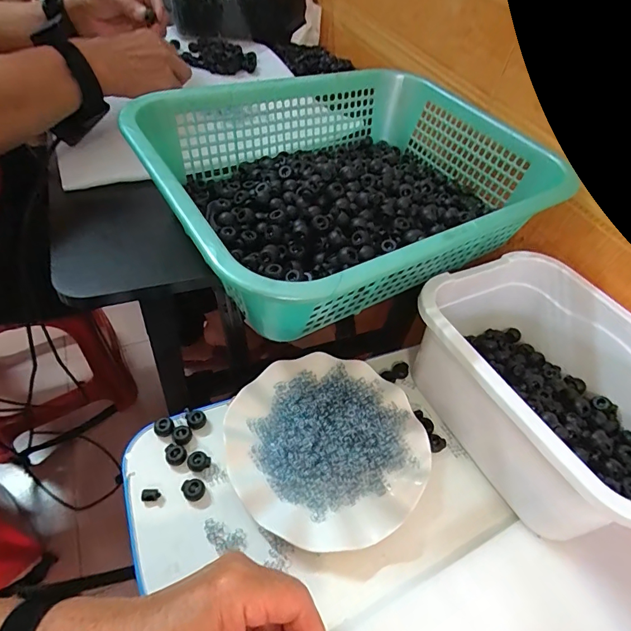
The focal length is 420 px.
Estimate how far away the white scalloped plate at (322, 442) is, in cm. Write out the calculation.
Edge pixels: (224, 450), (431, 450)
Real span: about 19.3 cm
Apparent span = 431 - 224 = 207 px
Depth = focal length * real span / apparent span = 420 * 19.3 / 207 = 39.2 cm
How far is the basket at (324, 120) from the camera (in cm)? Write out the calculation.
Edge pixels: (150, 177), (578, 177)
Real span: about 43.5 cm
Apparent span = 578 - 150 = 428 px
Depth = focal length * real span / apparent span = 420 * 43.5 / 428 = 42.7 cm
